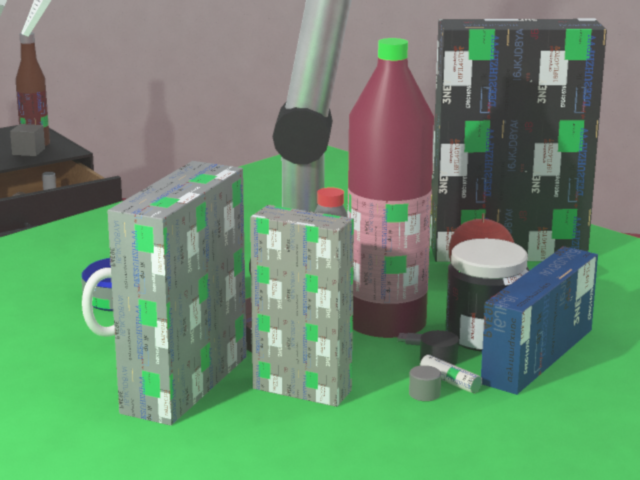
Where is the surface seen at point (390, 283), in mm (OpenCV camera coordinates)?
(74, 46, 1402)

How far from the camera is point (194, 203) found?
1222mm

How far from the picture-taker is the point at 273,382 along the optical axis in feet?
4.275

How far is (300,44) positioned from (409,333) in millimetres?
372

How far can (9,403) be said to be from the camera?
4.222ft

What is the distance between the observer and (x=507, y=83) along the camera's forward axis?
60.80 inches

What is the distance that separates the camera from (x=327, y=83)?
156.1 cm

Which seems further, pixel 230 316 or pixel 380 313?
pixel 380 313

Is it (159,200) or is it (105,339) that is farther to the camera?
(105,339)

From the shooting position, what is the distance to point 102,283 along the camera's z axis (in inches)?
58.03

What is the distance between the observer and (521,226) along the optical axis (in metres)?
1.610

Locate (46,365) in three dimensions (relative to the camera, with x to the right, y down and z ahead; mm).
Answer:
(-279, 128, 1362)

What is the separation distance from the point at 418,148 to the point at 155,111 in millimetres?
2904

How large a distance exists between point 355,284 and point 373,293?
0.024 meters

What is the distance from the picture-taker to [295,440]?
4.013 ft

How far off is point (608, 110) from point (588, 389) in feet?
8.882

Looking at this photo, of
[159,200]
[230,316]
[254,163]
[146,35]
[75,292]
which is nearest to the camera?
[159,200]

